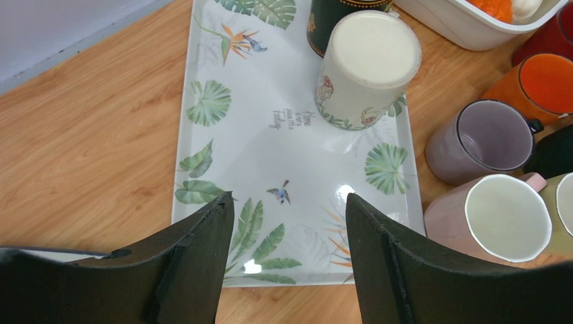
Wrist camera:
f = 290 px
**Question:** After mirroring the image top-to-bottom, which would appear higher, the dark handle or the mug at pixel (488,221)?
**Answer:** the mug

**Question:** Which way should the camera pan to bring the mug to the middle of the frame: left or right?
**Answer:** right

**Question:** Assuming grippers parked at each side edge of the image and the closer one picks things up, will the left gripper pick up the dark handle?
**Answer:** no

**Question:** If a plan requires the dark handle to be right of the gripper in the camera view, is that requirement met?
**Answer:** yes

